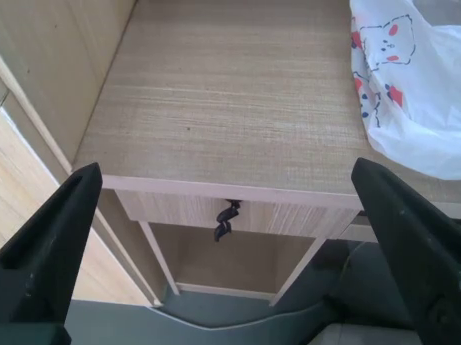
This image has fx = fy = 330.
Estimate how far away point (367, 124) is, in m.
0.337
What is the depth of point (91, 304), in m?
0.945
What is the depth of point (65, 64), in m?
0.315
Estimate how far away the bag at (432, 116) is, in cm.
30.1
